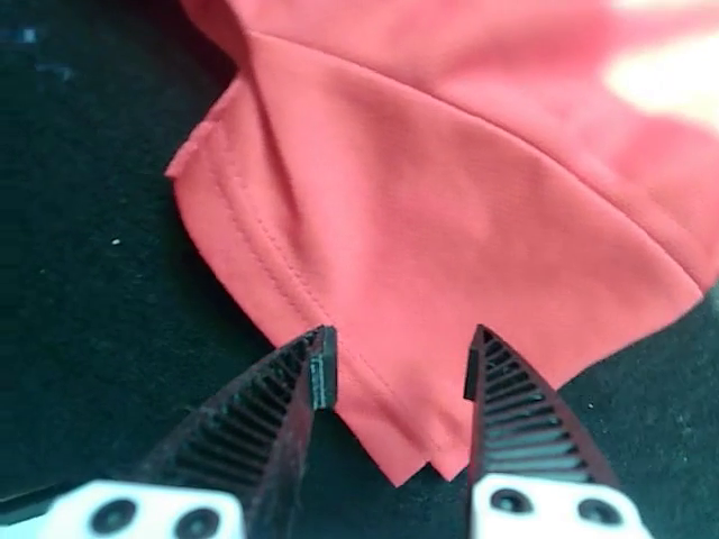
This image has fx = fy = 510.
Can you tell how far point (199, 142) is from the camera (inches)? 6.1 inches
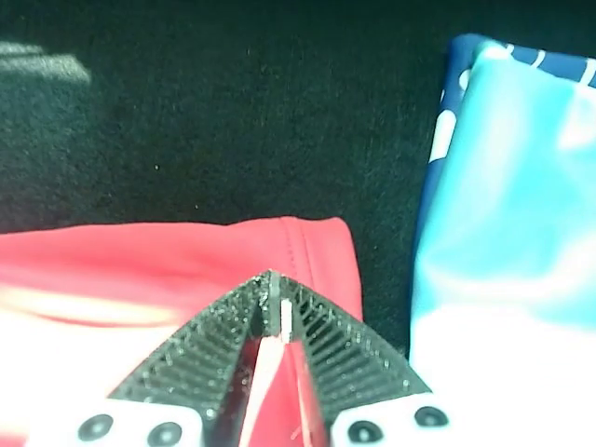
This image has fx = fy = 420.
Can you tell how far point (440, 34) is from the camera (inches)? 8.0 inches
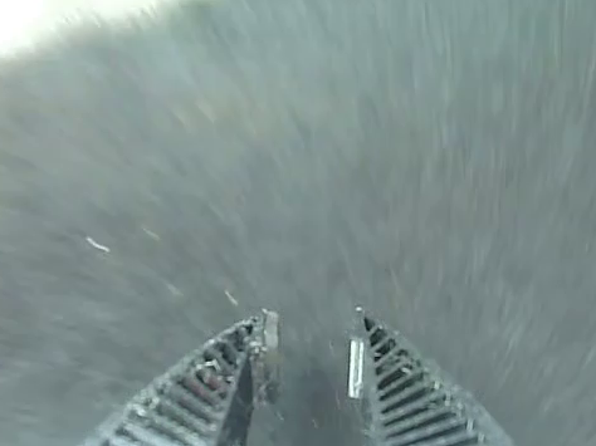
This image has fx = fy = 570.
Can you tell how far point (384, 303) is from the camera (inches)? 5.9 inches
